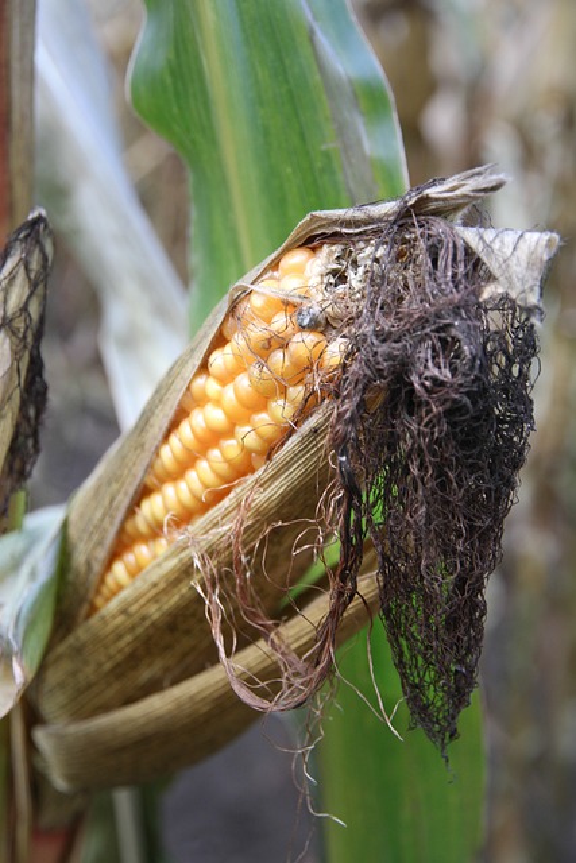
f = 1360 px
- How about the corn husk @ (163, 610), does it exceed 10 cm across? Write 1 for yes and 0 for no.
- 0
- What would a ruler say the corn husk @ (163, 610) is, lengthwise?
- Around 18.0 cm long.
